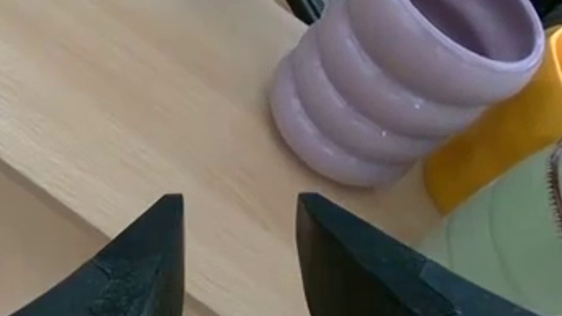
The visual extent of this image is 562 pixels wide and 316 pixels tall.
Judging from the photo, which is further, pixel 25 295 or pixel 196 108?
pixel 25 295

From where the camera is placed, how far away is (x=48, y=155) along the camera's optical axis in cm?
22.2

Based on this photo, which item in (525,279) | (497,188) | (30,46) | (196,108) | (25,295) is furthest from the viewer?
(25,295)

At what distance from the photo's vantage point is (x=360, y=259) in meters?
0.079

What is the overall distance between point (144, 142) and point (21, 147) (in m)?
0.057

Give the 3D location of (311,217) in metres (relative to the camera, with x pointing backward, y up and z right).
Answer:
(-0.098, -0.010, 0.005)

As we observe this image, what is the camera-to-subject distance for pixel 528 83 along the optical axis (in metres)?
0.255

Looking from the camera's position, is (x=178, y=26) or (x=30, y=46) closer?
(x=30, y=46)

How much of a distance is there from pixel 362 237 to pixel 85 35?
222mm

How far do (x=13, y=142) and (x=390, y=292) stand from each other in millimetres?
197

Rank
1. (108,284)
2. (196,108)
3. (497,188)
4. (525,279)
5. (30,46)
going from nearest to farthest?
(108,284)
(525,279)
(497,188)
(30,46)
(196,108)

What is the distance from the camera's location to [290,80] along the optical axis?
275 millimetres

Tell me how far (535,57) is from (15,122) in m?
0.222

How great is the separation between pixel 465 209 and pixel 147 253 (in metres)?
0.184

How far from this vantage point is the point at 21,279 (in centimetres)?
32.5

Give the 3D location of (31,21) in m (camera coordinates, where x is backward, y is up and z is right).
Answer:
(-0.250, 0.069, -0.127)

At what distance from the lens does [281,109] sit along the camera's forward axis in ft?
0.918

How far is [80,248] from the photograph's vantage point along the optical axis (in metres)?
0.354

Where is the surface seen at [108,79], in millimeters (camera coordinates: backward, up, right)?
(-256, 40, -87)

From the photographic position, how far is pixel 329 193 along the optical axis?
0.953 ft

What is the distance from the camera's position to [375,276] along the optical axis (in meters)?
0.075

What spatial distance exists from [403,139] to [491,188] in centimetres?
4.7

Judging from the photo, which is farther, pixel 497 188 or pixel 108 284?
pixel 497 188
